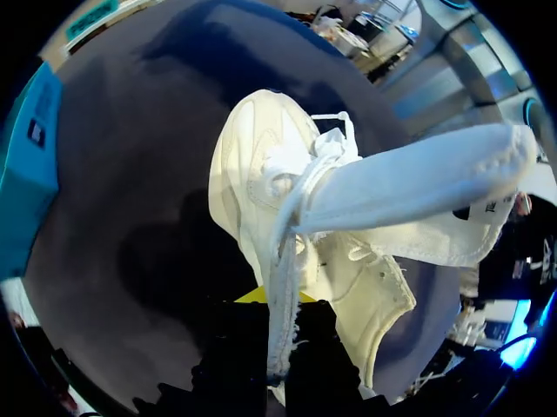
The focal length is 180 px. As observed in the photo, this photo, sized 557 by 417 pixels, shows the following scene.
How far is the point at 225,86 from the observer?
0.219m

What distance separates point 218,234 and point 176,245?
2.02 inches

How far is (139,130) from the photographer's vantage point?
0.591ft

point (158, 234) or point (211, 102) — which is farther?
point (211, 102)

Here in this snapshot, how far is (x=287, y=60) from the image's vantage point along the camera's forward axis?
0.838 ft

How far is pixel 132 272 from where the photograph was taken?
162mm

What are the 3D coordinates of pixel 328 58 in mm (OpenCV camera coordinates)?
(114, -341, 287)

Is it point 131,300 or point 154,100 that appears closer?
point 131,300

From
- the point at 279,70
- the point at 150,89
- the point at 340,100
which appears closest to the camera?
the point at 150,89

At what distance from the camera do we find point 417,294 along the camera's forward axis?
0.280 m

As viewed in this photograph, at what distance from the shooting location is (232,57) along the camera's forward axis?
22.8cm

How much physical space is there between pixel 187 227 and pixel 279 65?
0.303 meters

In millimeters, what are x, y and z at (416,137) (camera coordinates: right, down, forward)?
(599, -324, 571)

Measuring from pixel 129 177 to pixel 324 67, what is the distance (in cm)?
39.1

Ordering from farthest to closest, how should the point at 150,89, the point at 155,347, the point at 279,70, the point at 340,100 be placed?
the point at 340,100
the point at 279,70
the point at 150,89
the point at 155,347

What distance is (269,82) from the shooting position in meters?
0.238

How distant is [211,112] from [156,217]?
0.153m

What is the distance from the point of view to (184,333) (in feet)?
0.557

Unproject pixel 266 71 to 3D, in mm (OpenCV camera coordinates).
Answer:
(-17, -236, 240)

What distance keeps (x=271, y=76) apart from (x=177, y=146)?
0.187m

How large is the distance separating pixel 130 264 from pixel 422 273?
0.511 meters

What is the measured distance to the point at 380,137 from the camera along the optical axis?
0.287m
